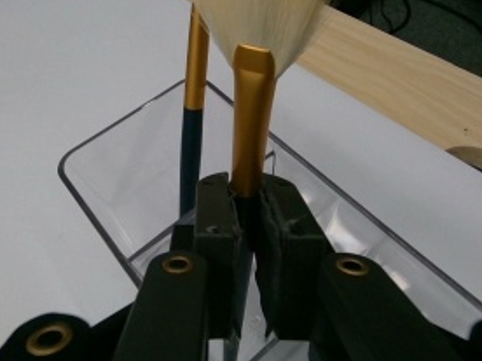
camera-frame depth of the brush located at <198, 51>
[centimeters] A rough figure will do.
12

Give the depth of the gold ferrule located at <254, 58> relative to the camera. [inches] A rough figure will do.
3

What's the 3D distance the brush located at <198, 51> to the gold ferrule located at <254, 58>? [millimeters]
39

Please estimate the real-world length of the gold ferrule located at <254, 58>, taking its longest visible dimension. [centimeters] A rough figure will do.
4

